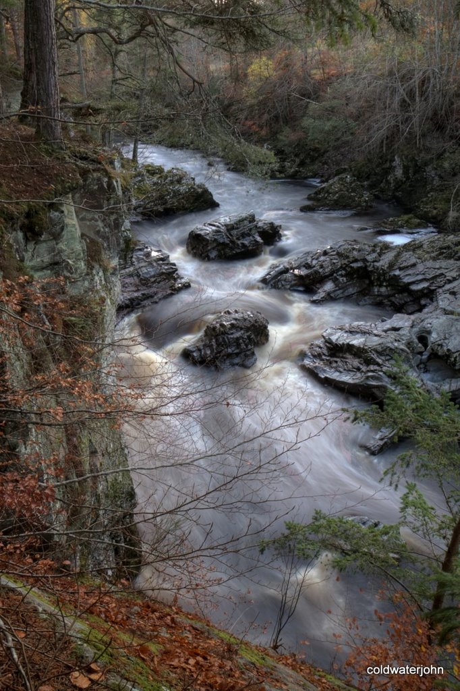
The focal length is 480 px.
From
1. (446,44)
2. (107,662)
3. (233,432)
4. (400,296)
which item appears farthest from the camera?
(446,44)

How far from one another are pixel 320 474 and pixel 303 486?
1.57 ft

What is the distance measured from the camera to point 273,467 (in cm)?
866

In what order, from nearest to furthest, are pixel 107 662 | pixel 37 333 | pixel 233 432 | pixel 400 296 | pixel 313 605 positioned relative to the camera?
1. pixel 107 662
2. pixel 37 333
3. pixel 313 605
4. pixel 233 432
5. pixel 400 296

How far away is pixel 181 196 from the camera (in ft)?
58.0

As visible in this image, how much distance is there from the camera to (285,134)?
2384 cm

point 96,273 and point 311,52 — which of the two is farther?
point 311,52

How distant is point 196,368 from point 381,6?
7.20 meters

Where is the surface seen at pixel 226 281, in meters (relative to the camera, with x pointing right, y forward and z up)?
(-0.11, 14.61, 1.98)

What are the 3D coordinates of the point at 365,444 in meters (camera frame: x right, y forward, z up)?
(2.73, 9.58, -1.99)

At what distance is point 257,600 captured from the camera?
7.00 metres

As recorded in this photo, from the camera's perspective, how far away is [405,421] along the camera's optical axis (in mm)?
5625

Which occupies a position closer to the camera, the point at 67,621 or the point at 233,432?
the point at 67,621

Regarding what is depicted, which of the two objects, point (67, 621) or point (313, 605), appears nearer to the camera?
point (67, 621)

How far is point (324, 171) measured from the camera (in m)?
22.9

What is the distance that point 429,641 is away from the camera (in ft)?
16.9

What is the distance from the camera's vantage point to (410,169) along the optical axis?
19.2m

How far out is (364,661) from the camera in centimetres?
591

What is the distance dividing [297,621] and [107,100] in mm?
15488

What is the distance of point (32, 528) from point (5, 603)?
113 cm

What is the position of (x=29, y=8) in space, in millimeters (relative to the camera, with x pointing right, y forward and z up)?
(-2489, 5895, 4180)

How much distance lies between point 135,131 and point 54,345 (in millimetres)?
13965

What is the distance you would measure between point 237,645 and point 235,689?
52.5 inches
